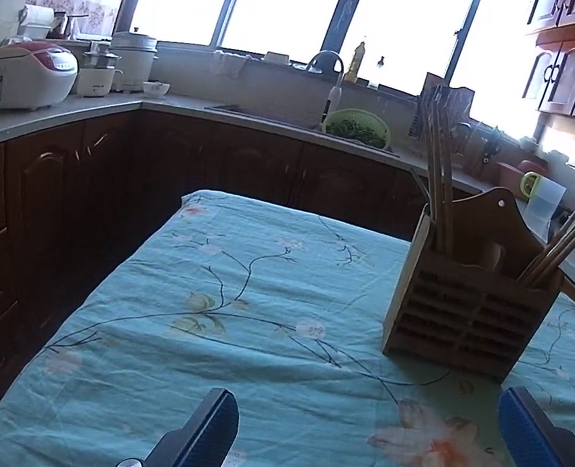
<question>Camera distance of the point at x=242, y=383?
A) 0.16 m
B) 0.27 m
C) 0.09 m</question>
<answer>B</answer>
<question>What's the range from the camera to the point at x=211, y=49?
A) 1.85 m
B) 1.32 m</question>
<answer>A</answer>
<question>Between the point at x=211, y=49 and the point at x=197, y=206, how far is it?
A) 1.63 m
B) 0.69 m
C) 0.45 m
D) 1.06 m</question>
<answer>A</answer>
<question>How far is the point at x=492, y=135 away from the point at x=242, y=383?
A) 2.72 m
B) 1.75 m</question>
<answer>B</answer>
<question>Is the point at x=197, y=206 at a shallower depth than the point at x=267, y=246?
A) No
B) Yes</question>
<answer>A</answer>
